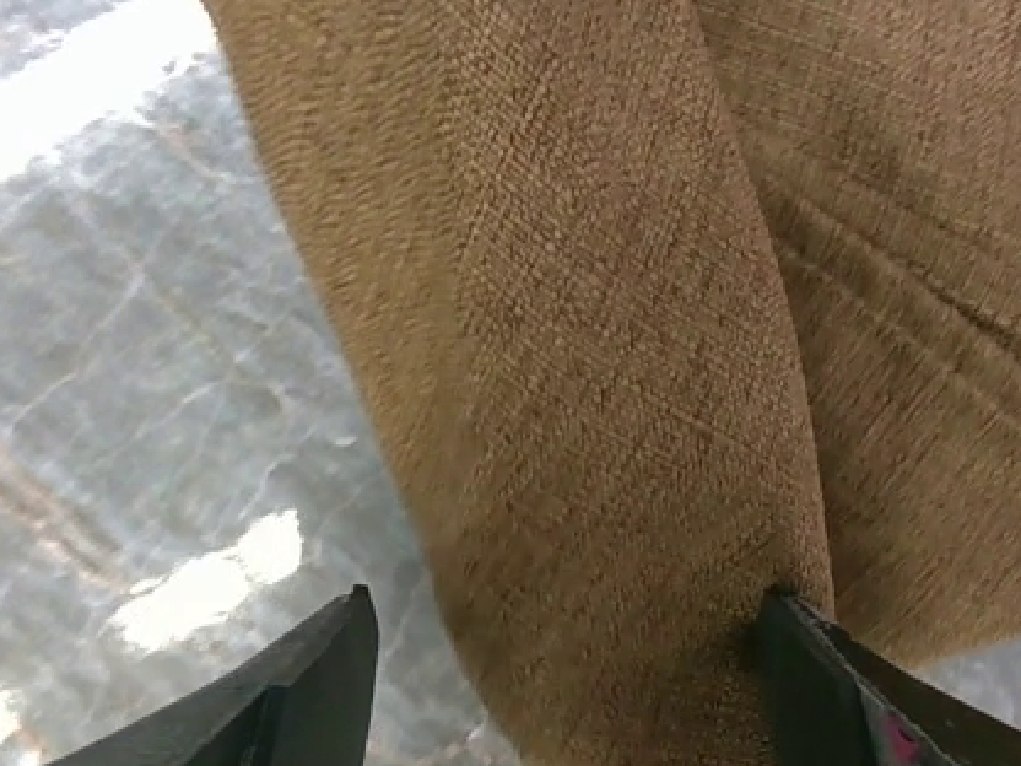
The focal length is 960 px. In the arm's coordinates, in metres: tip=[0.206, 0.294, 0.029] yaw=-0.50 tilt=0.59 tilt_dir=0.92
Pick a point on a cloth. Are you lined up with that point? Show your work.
Cloth: pixel (879, 256)
Spot straight below the gripper: (564, 620)
Error right in the image ~ 0.050 m
Error up in the image ~ 0.054 m
Image right, in the arm's axes = (cos(yaw), sin(yaw)) = (cos(-0.50), sin(-0.50)) = (0.878, -0.479)
Image up, in the arm's axes = (-sin(yaw), cos(yaw)) = (0.479, 0.878)
Move = error right * image right + error up * image up = 0.050 * (0.878, -0.479) + 0.054 * (0.479, 0.878) = (0.070, 0.023) m
New position = tip + move = (0.206, 0.294) + (0.070, 0.023) = (0.276, 0.317) m
Length of the move = sqrt(0.070**2 + 0.023**2) = 0.074 m
Lined up (within 0.02 m)? 0.074 >= 0.02, so no
